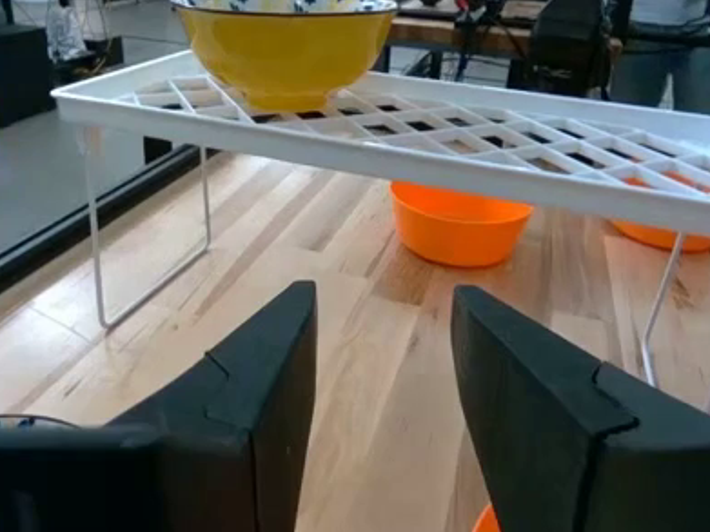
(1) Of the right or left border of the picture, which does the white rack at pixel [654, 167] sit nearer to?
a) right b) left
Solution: a
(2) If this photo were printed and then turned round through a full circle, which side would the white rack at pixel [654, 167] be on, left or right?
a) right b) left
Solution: a
